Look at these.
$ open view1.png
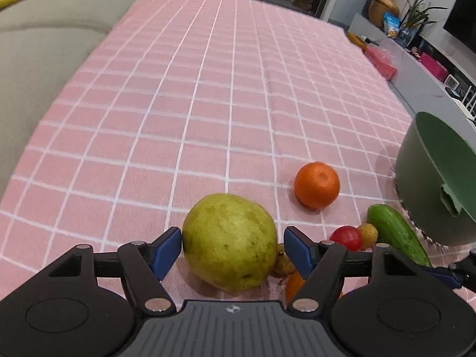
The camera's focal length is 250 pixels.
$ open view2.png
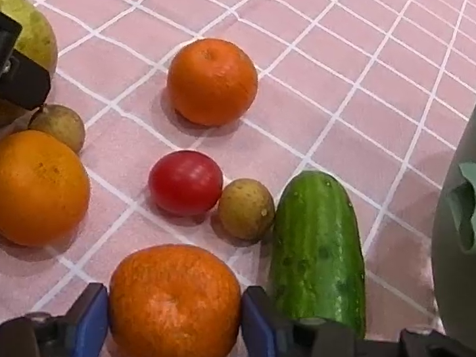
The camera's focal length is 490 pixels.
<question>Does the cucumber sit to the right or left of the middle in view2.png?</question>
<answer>Right</answer>
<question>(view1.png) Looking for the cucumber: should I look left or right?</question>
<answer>Right</answer>
